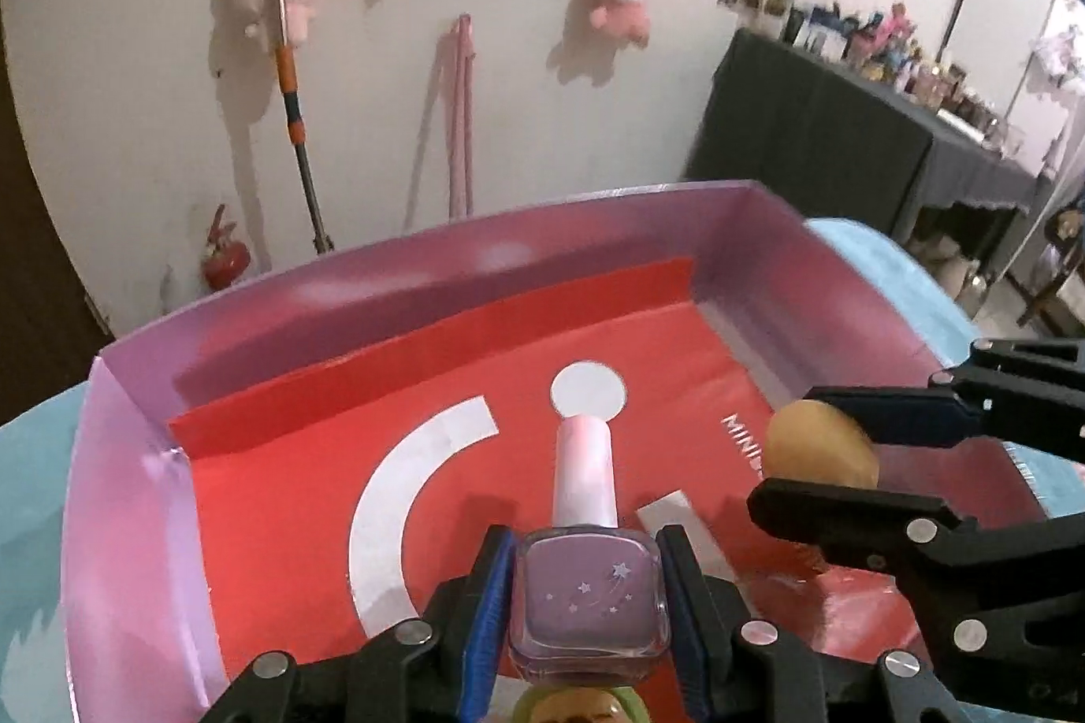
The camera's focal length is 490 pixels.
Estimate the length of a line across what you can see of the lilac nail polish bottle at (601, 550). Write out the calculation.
Actual size: about 3.1 cm
Edge pixels: (518, 550), (657, 550)
Size in the image = 657 - 518 = 139 px
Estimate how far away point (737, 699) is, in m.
0.065
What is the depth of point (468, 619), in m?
0.081
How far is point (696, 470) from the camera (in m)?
0.196
